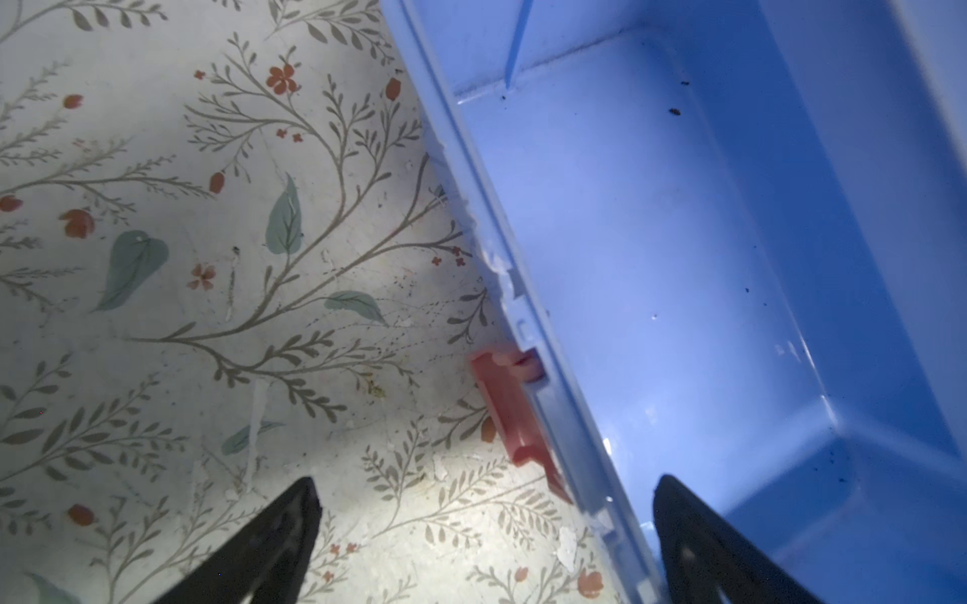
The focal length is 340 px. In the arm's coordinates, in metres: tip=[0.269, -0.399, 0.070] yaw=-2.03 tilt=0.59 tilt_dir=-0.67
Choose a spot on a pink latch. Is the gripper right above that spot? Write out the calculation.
Pink latch: at (522, 433)
Going straight down, the gripper lands at: (462, 440)
Error right in the picture ~ 0.026 m
Error up in the picture ~ 0.003 m
Picture right, in the arm's axes = (cos(yaw), sin(yaw)) = (cos(-2.03), sin(-2.03)) = (-0.443, -0.896)
Picture up, in the arm's axes = (-sin(yaw), cos(yaw)) = (0.896, -0.443)
Move = error right * picture right + error up * picture up = 0.026 * (-0.443, -0.896) + 0.003 * (0.896, -0.443) = (-0.009, -0.025) m
Goal = tip + move = (0.269, -0.399) + (-0.009, -0.025) = (0.260, -0.424) m
Distance to move = sqrt((-0.009)**2 + (-0.025)**2) = 0.027 m
Lined up (within 0.02 m)? 0.027 >= 0.02, so no
